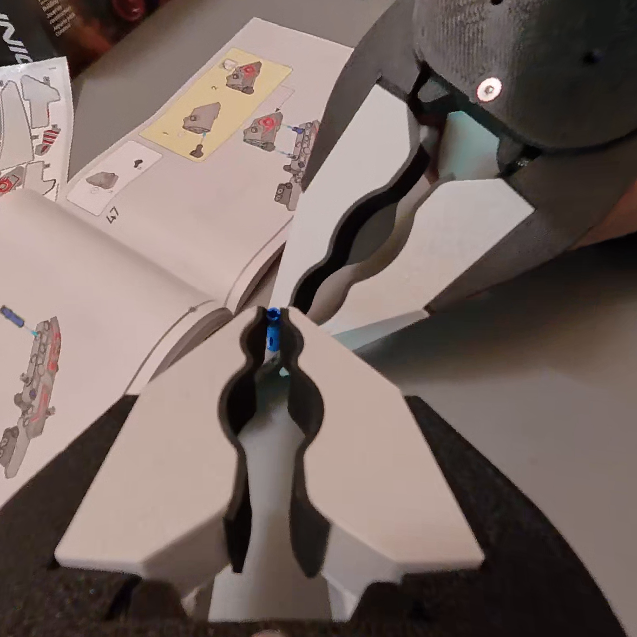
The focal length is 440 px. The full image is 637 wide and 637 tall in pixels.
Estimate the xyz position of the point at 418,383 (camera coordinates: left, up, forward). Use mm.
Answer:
(-41, -29, 191)

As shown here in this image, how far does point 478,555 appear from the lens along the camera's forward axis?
0.065 m

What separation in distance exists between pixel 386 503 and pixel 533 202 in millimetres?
101

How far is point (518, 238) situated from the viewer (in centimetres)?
13.5

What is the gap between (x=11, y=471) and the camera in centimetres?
16.5

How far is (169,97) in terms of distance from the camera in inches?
11.07

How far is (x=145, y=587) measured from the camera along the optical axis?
0.054m

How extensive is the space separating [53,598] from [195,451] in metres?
0.031

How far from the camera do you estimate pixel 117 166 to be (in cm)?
24.5

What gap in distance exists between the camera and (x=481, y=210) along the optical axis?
139mm

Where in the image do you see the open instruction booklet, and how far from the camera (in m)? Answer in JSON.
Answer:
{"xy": [111, 268], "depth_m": 0.191}

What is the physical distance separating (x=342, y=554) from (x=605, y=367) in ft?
0.570

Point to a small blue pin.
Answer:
[272,329]

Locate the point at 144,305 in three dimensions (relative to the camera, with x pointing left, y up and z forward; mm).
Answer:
(75, 5, 180)

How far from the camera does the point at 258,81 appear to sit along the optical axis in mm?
286
